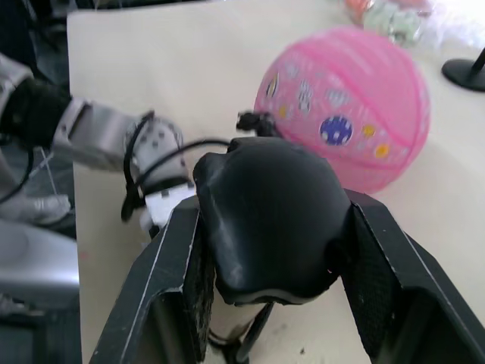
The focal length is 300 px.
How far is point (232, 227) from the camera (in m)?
0.070
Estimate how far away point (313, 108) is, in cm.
25.4
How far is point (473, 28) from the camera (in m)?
0.571
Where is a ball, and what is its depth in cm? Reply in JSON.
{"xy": [344, 94], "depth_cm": 24.7}
